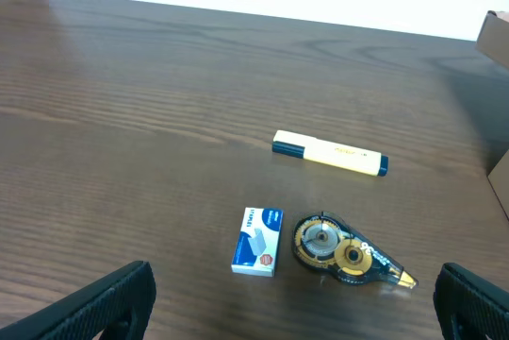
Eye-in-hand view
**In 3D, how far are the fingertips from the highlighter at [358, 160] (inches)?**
The straight-line distance between the gripper tips and the highlighter is 8.7 in.

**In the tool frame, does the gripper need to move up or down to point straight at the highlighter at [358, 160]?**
In the gripper frame, pointing straight at the highlighter at [358, 160] requires the gripper to move down.

